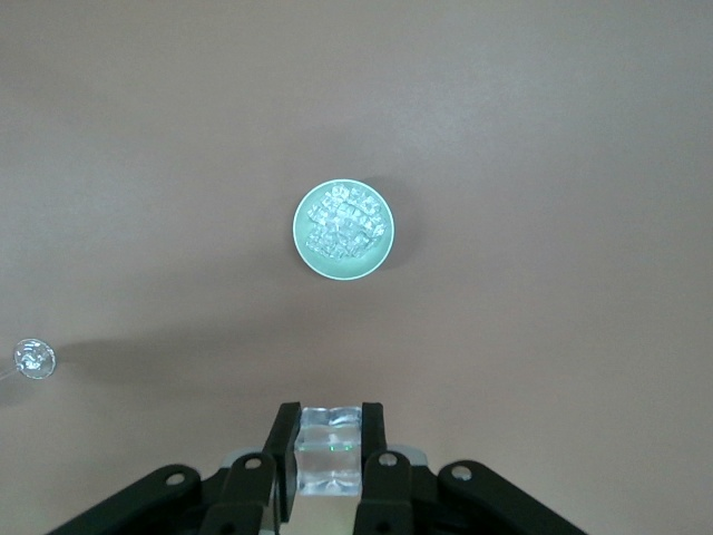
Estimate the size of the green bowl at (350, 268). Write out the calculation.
True size ≈ 13.8 cm
Edges: (343, 178), (343, 280)
Apparent size = 280 - 178 = 102 px
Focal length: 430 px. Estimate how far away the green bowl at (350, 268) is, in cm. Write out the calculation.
Distance = focal length * true size / apparent size = 430 * 13.8 / 102 = 58.2 cm
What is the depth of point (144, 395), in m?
0.706
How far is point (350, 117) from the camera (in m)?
0.592
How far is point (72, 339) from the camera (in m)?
0.693
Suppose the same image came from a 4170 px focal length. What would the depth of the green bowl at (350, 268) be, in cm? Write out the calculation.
Distance = focal length * true size / apparent size = 4170 * 13.8 / 102 = 564.2 cm
